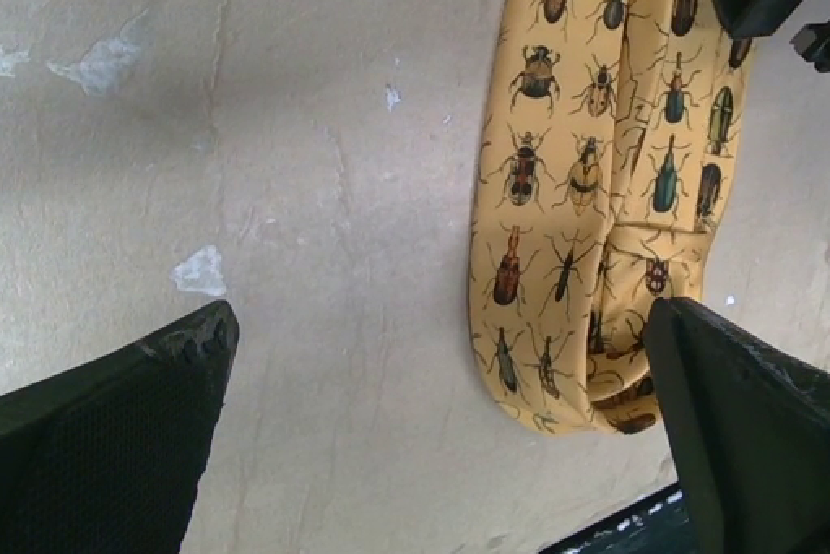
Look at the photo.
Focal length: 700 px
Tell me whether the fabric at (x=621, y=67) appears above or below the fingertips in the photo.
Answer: above
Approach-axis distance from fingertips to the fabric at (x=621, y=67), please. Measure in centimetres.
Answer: 14.0cm
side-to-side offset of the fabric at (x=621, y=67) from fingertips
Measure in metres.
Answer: right: 0.059m
